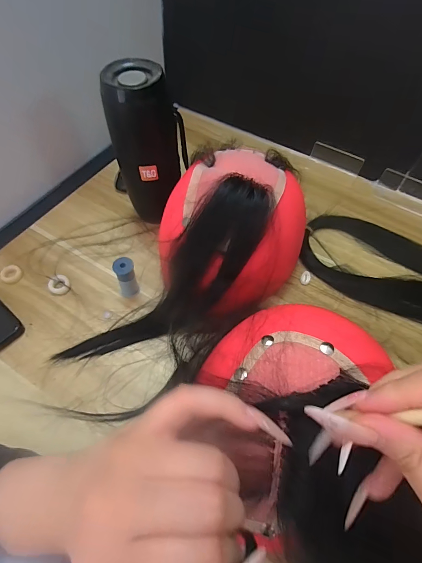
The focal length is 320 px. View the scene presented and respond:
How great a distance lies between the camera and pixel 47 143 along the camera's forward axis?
16.98 inches

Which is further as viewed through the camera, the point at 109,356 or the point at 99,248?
the point at 99,248

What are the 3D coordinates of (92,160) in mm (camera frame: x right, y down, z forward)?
(-184, -189, 498)

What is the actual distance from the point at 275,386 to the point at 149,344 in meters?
0.176

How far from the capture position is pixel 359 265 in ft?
1.351

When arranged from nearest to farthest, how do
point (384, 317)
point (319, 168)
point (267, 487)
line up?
point (267, 487)
point (384, 317)
point (319, 168)

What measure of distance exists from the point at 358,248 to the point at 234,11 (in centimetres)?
45.9

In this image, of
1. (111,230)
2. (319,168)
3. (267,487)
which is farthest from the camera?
(319,168)

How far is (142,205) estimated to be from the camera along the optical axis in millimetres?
411

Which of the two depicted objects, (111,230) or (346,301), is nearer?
(346,301)

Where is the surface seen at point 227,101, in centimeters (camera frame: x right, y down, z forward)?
(3.1, -34.0, 60.3)

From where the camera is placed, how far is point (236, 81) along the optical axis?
1.951 feet

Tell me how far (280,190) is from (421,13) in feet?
1.508

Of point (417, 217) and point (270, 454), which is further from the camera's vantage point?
point (417, 217)

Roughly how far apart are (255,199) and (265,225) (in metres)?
0.026

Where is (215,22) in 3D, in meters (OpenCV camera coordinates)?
(0.008, -0.440, 0.545)

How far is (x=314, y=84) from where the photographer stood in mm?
593

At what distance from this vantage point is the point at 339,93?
1.924 ft

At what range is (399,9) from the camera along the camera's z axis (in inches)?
20.16

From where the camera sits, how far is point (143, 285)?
15.24 inches

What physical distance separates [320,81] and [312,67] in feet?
0.093

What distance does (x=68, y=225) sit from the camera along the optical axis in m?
0.424

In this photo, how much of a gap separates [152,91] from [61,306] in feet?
0.797
